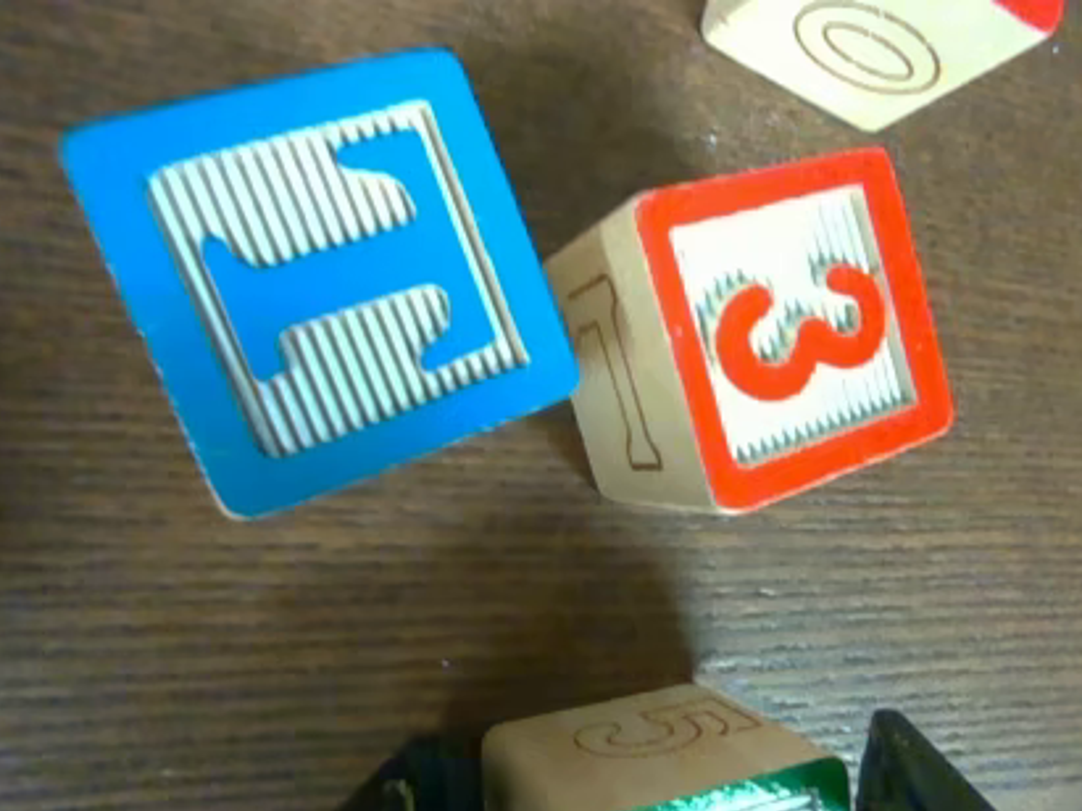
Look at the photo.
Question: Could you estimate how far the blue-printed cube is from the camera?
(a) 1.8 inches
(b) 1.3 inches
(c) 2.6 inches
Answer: c

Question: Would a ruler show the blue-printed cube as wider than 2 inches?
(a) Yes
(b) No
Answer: b

